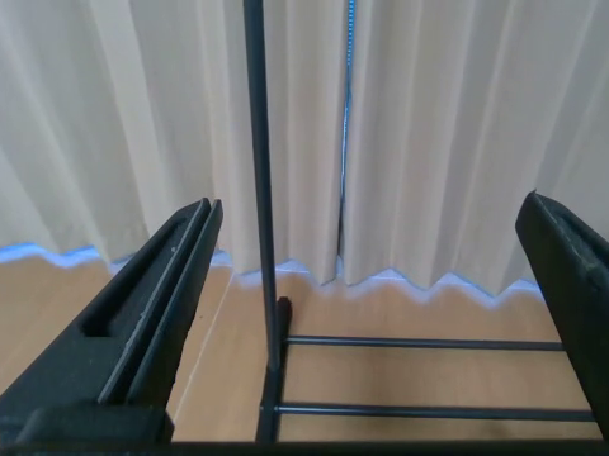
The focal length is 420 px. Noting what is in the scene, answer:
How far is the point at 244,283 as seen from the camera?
42.23 inches

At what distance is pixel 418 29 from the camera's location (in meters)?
0.70

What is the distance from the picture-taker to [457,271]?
102.6 centimetres

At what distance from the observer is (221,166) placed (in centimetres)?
93.1

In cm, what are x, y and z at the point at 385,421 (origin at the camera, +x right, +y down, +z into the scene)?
(15.6, 37.3, 78.1)

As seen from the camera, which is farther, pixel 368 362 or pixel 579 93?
pixel 368 362

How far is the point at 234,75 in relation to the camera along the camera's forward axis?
2.500ft

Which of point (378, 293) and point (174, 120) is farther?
point (378, 293)

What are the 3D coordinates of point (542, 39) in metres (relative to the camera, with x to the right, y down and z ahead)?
(0.406, -0.323, 0.667)

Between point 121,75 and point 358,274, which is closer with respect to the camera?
point 121,75

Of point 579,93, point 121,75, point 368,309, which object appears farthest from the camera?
point 368,309

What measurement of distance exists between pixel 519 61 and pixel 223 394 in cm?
84.5

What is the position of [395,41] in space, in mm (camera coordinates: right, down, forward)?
(160, -330, 710)

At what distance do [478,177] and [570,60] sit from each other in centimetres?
27.7

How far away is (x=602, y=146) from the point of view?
0.76 m

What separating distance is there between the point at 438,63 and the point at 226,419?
0.77m

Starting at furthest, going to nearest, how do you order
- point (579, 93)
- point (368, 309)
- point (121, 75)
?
1. point (368, 309)
2. point (121, 75)
3. point (579, 93)

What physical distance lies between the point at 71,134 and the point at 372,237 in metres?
0.70

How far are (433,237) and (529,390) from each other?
0.38m

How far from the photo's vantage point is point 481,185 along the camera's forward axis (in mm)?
867

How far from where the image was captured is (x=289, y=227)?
3.379ft

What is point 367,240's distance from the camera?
97.4 centimetres

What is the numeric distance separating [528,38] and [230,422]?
2.889ft
